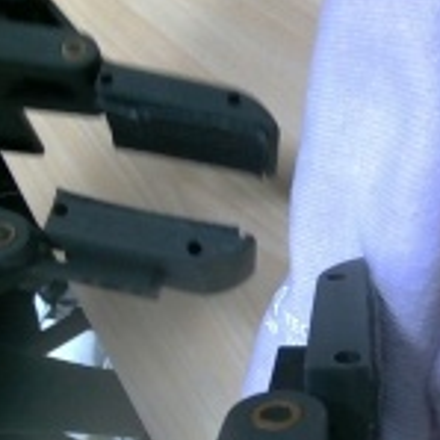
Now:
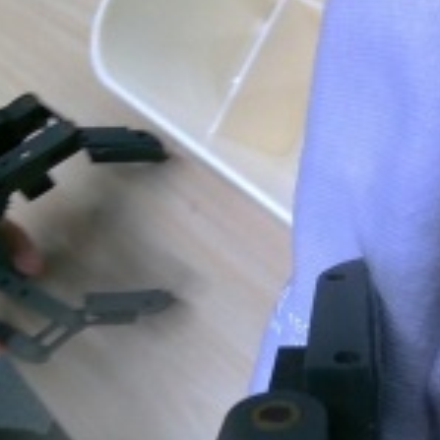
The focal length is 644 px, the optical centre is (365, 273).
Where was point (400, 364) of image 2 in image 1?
moved
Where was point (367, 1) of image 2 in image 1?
moved
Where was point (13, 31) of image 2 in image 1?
out of view
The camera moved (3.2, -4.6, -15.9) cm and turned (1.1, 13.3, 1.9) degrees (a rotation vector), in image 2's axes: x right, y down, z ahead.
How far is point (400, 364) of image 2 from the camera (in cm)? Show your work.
In image 1: it moved, so can't triangulate
Estimated depth ~ 9.1 cm
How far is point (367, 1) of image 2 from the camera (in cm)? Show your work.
In image 1: it moved, so can't triangulate
Estimated depth ~ 8.8 cm
